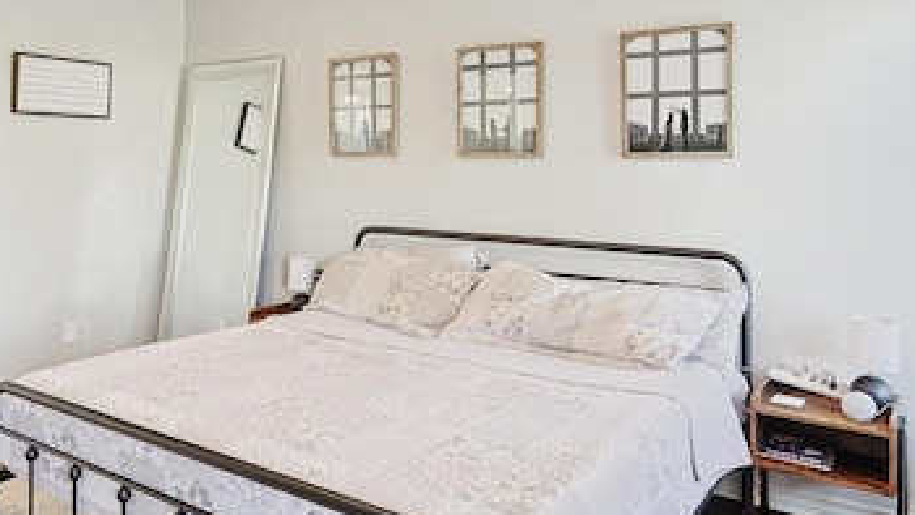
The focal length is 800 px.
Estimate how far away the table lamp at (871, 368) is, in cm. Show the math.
Opposite edges: (877, 317), (867, 421)
Real span: about 37.4 cm
Span in pixels = sqrt((877 - 867)^2 + (421 - 317)^2) = 104 px
Depth = focal length * real span / span in pixels = 800 * 37.4 / 104 = 287.7 cm
